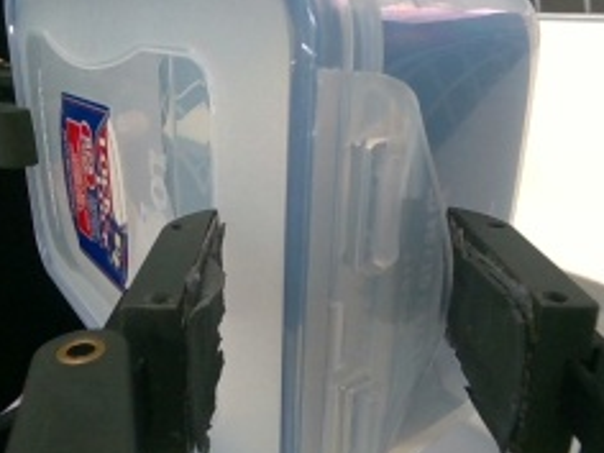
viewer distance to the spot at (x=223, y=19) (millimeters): 93
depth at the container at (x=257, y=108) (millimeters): 90
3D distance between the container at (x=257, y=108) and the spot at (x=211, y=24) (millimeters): 20
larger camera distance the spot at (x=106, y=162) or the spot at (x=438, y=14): spot at (x=106, y=162)
